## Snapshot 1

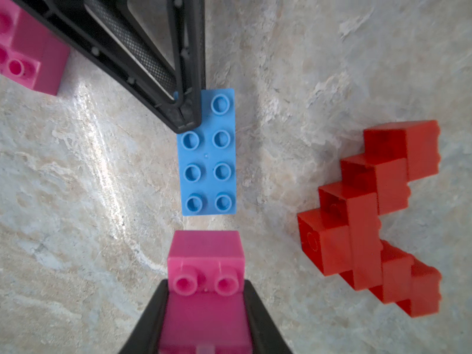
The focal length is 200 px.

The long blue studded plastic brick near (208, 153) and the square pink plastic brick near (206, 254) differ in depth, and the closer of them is the square pink plastic brick.
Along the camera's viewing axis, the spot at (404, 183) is 0.139 meters out.
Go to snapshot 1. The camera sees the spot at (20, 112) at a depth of 0.118 meters.
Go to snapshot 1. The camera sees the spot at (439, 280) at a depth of 0.159 meters.
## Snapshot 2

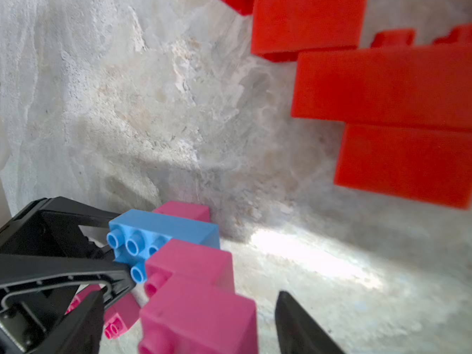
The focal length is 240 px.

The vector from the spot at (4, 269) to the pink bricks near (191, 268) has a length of 0.102 meters.
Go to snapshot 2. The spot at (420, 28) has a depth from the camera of 0.091 meters.
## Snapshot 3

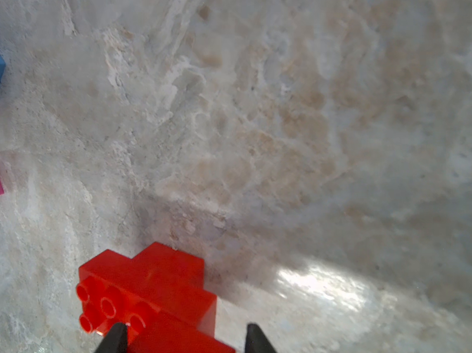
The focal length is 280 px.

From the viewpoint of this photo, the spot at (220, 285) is 0.139 meters away.
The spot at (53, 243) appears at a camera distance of 0.182 meters.
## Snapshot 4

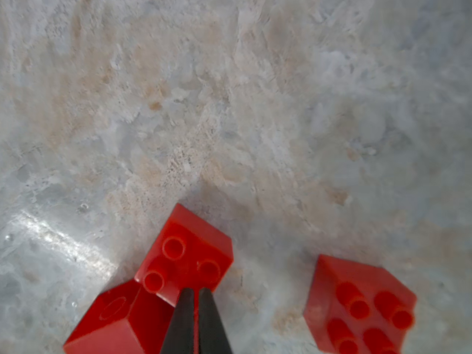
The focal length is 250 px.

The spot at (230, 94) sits 0.113 meters from the camera.
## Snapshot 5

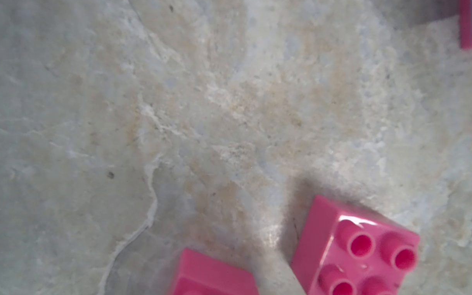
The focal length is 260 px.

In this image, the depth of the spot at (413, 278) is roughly 0.119 meters.
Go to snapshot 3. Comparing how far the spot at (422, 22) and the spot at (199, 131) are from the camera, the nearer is the spot at (422, 22).
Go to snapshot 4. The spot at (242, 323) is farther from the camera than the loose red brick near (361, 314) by 0.024 meters.
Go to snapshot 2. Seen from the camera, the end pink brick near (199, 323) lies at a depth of 0.073 meters.
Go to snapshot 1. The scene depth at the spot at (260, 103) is 0.145 meters.
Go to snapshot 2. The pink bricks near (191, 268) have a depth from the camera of 0.094 meters.
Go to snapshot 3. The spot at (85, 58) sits 0.135 meters from the camera.
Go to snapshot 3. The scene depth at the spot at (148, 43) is 0.122 meters.
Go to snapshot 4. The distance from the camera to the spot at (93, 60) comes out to 0.106 meters.
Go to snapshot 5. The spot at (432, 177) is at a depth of 0.114 meters.
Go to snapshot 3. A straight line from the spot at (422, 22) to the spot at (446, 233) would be 0.062 meters long.
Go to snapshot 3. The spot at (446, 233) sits 0.103 meters from the camera.
